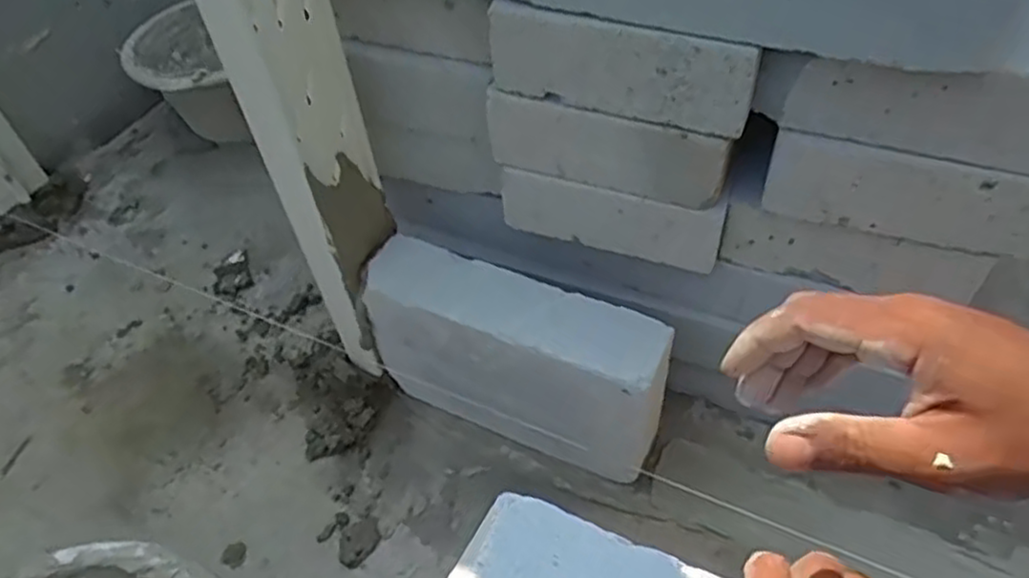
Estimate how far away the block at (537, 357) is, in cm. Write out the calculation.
Edge pixels: (362, 299), (663, 398)
Real size ≈ 32.2 cm
Apparent size = √((663 - 362)² + (398 - 299)²) = 317 px
Focal length ≈ 720 px
Depth = focal length · real size / apparent size = 720 · 32.2 / 317 = 73.1 cm
